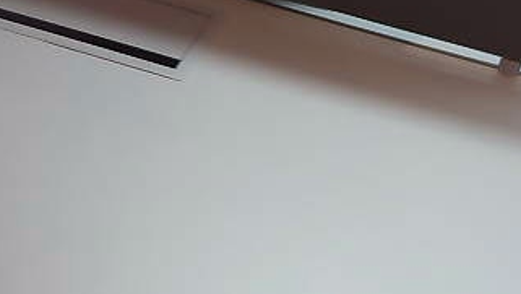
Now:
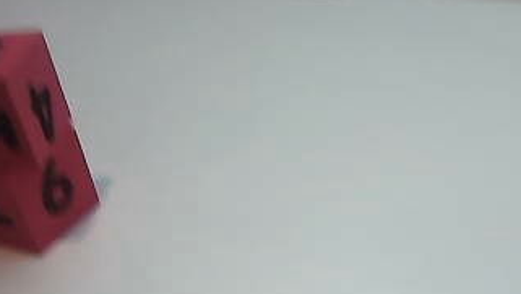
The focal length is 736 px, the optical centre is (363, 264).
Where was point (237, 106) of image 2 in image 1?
[98, 228]
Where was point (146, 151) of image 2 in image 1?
[25, 284]
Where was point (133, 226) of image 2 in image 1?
out of view
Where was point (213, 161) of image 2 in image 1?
out of view
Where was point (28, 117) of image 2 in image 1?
out of view
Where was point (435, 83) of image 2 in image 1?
[263, 205]
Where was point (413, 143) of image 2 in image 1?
[245, 276]
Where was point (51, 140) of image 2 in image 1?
out of view
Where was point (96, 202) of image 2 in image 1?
out of view
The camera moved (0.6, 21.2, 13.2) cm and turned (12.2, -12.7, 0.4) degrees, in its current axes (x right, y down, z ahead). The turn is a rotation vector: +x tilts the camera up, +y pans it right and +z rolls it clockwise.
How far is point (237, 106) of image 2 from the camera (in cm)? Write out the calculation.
Same point in image 1: (98, 228)
Lens distortion: small
Corrected for the turn = (98, 228) rotated by (-12.2, 12.7, -0.4) degrees = (270, 385)
Parallax in y = 385 - 106 = 279 px
Pixels from centre = 385 - 264 = 121 px
Depth = (focal length * move down - pixels from centre * move ahead) / parallax = (736 * 21.2 - 121 * 13.2) / 279 = (15603.2 - 1597.2) / 279 = 14006 / 279 = 50.2 cm
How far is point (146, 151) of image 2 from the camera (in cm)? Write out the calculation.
Same point in image 1: (25, 284)
Lens distortion: small
Corrected for the turn = (25, 284) rotated by (-12.2, 12.7, -0.4) degrees = (202, 439)
Parallax in y = 439 - 151 = 288 px
Pixels from centre = 439 - 264 = 175 px
Depth = (focal length * move down - pixels from centre * move ahead) / parallax = (736 * 21.2 - 175 * 13.2) / 288 = (15603.2 - 2310) / 288 = 13293.2 / 288 = 46.2 cm
